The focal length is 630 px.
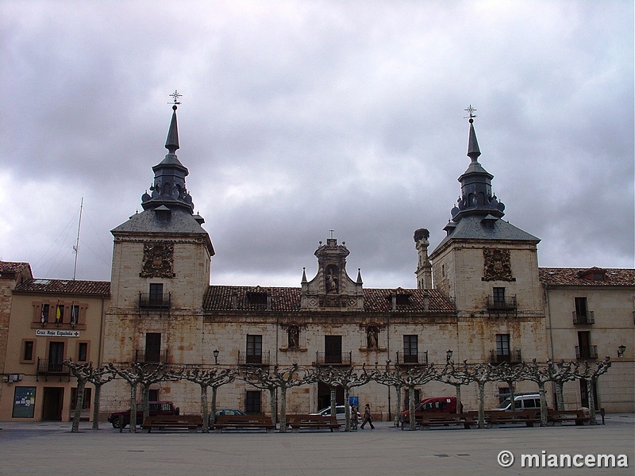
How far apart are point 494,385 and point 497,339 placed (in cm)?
304

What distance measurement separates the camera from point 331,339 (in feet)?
134

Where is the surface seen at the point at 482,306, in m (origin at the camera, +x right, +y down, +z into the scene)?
(11.14, 4.62, 42.09)

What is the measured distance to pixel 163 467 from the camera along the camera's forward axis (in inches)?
613

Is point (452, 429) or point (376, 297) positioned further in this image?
point (376, 297)

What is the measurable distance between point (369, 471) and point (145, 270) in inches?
1151

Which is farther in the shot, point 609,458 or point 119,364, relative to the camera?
point 119,364

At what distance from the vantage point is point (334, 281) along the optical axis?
4178cm

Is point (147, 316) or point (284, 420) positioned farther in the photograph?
point (147, 316)

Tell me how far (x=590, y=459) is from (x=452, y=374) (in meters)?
18.3

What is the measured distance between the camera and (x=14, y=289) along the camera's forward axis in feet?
128

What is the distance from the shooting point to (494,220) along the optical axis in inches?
1756

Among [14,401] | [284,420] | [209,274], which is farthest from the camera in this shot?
[209,274]

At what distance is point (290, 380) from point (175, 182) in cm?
1915

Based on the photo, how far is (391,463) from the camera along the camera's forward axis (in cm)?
1620

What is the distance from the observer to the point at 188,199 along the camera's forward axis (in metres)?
45.2

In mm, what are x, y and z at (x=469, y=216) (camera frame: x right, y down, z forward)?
(11150, -1543, 45875)

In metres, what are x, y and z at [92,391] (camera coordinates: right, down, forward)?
(-14.51, 9.90, 40.31)

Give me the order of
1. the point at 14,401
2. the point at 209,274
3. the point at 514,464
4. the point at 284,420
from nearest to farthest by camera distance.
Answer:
the point at 514,464, the point at 284,420, the point at 14,401, the point at 209,274

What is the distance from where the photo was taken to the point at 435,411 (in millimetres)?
34875

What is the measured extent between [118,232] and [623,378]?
34.7m

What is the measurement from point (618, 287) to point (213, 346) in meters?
27.5

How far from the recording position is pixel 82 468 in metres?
15.1
